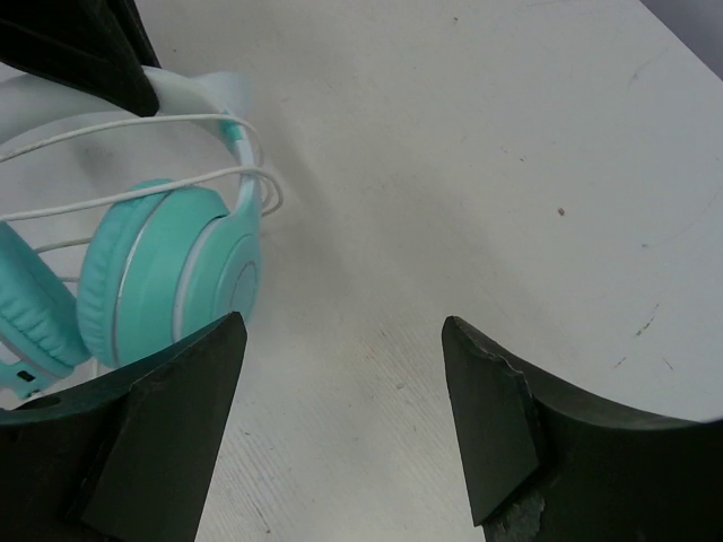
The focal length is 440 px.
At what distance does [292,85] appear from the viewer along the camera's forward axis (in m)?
0.386

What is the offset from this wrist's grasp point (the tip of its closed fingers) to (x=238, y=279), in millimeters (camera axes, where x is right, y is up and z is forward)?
(-49, 16, 48)

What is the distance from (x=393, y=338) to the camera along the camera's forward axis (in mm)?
335

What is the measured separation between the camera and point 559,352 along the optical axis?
33.8 centimetres

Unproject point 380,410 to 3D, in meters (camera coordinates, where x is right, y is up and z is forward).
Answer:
(0.013, -0.096, 0.321)

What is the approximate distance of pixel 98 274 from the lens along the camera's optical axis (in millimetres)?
163

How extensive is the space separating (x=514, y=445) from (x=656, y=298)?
0.340 m

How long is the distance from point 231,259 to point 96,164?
9.87 inches

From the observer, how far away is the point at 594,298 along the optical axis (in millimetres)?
349

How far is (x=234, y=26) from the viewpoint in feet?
1.307

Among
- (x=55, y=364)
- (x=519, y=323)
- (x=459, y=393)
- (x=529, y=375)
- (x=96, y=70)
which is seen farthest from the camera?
(x=519, y=323)

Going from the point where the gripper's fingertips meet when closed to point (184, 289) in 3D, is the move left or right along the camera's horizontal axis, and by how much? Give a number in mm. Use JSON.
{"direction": "left", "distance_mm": 62}

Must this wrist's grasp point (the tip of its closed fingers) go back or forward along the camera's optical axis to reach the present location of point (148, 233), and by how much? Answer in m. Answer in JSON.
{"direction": "forward", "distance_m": 0.019}

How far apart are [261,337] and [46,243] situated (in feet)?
0.607

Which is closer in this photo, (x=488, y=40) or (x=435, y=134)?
(x=435, y=134)

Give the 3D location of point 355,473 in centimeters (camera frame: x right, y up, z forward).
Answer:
(-0.5, -13.8, 31.0)

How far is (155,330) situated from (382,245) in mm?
213

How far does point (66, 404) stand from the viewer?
73mm

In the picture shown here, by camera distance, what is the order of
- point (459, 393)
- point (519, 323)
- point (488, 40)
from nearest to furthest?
point (459, 393)
point (519, 323)
point (488, 40)

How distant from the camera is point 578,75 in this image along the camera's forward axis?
401 millimetres

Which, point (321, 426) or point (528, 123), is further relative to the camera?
point (528, 123)

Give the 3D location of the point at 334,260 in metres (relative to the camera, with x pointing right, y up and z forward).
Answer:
(-0.021, 0.014, 0.348)

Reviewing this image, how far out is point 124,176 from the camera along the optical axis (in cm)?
35.7

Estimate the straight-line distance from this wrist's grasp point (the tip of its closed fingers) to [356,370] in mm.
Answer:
186

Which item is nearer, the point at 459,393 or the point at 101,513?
the point at 101,513

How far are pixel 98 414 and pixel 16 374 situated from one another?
0.484ft

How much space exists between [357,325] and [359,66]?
233mm
